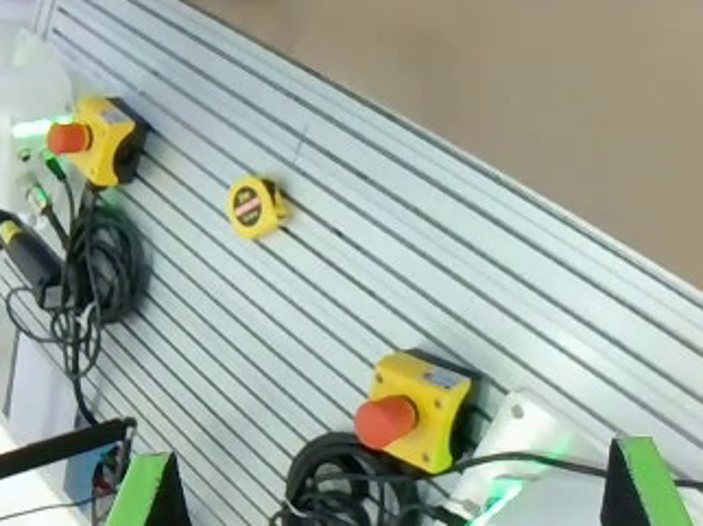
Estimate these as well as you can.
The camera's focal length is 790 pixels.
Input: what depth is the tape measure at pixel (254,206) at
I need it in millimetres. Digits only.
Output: 773
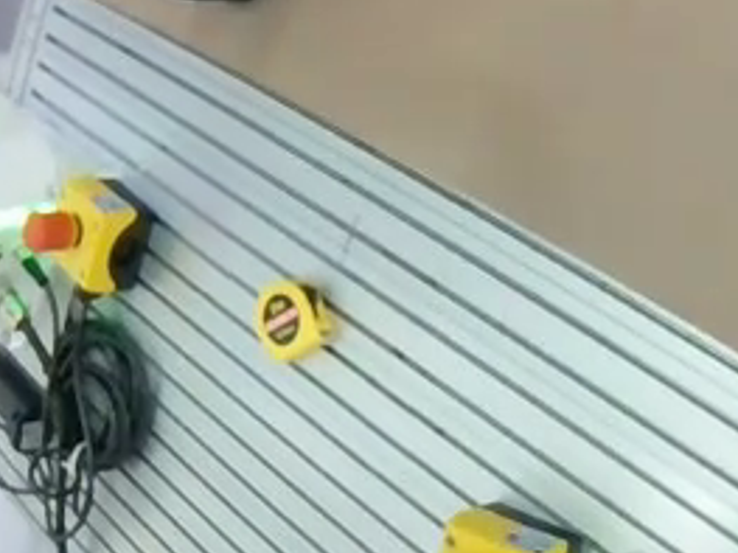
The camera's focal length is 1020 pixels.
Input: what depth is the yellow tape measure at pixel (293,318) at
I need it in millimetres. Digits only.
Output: 775
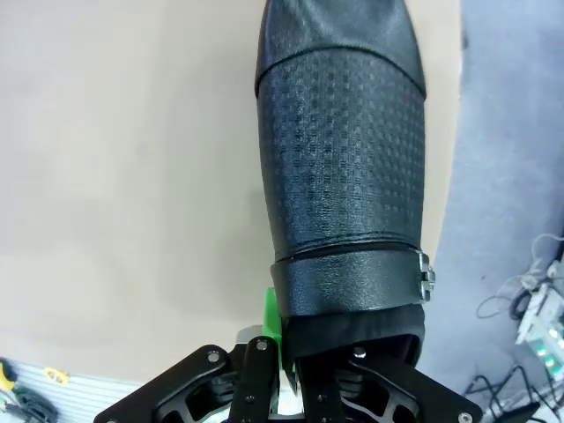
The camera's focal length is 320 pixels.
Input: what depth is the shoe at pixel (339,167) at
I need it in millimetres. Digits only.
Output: 107
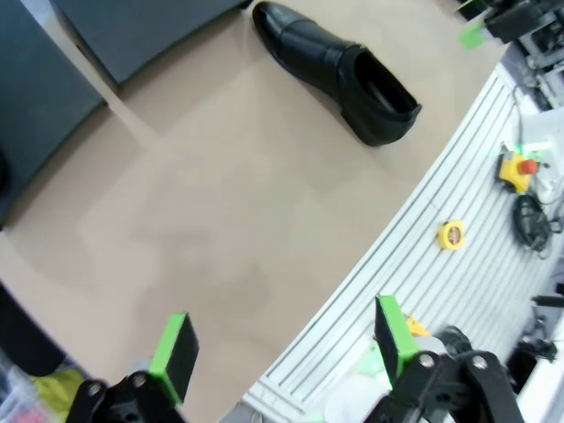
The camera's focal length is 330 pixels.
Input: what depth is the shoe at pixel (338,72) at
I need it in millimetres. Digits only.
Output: 379
